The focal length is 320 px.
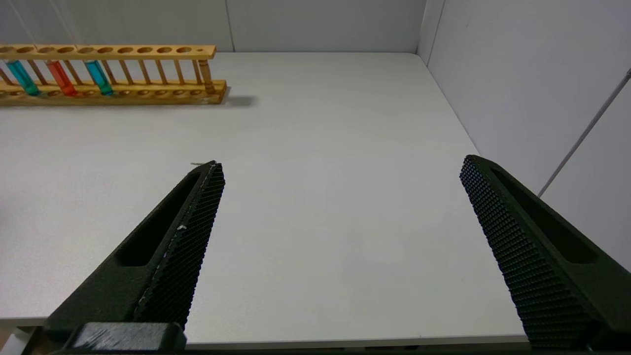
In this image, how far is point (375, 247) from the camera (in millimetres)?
339

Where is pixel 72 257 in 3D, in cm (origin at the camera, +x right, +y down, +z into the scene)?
(-20.8, 6.4, 27.0)

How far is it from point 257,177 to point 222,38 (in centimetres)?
49.1

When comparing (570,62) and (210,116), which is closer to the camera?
(570,62)

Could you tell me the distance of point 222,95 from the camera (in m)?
0.582

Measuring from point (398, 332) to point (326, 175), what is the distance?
0.220 metres

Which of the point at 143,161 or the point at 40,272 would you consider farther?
the point at 143,161

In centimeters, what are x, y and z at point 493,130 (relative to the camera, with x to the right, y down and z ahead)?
(26.0, -7.6, 47.4)

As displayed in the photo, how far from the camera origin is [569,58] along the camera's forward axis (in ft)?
1.124

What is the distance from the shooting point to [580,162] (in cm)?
32.7

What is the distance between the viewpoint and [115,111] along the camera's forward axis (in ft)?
1.723

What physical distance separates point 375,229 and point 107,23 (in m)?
0.747

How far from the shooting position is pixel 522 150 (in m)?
0.410

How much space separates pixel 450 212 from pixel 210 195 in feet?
1.161

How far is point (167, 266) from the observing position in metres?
0.072

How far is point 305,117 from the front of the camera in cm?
55.5

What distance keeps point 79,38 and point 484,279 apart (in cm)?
90.9

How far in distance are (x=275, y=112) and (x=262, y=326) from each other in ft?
1.279

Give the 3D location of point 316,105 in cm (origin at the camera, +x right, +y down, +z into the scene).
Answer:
(-0.2, -13.9, 59.0)

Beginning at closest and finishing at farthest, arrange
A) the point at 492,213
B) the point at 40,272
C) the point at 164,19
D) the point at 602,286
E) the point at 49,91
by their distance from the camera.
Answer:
1. the point at 602,286
2. the point at 492,213
3. the point at 40,272
4. the point at 49,91
5. the point at 164,19

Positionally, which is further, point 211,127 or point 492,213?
point 211,127

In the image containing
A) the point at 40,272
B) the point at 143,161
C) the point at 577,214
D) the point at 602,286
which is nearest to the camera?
the point at 602,286

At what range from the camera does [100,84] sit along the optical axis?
0.524 meters
